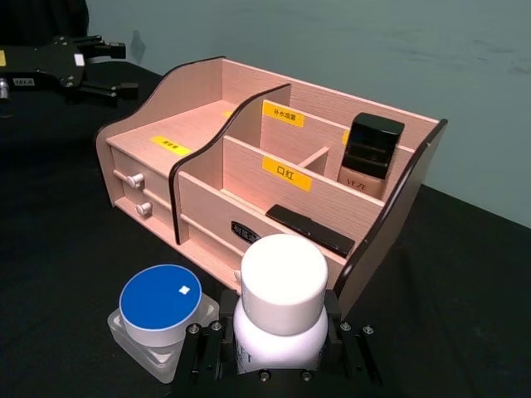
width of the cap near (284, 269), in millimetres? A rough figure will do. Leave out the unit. 30
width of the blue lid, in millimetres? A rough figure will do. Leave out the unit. 53
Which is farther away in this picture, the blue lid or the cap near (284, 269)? blue lid
